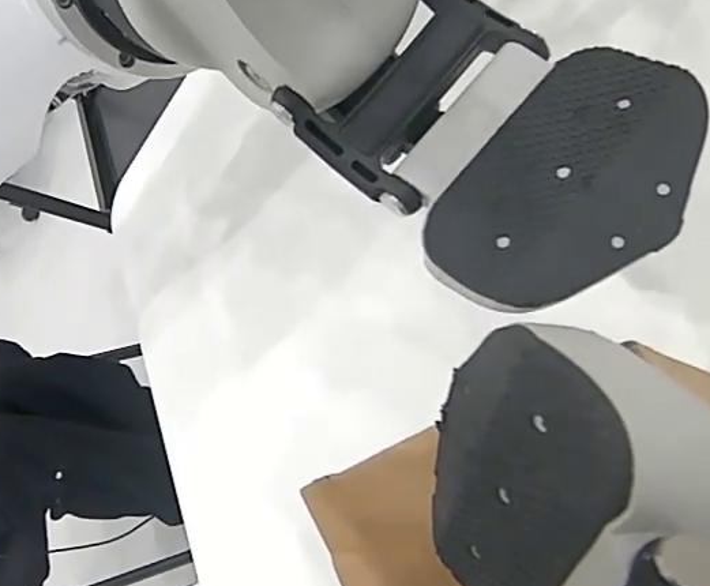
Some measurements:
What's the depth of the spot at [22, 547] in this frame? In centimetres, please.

85.1

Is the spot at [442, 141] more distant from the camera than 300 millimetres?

nope

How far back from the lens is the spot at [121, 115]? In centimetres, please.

96.2

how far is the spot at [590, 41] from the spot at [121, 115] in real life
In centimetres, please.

86.3

